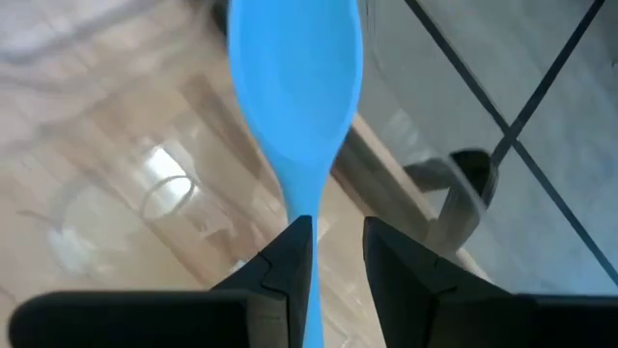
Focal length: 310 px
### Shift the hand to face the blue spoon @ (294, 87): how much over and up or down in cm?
Left 1.6 centimeters and up 4.5 centimeters

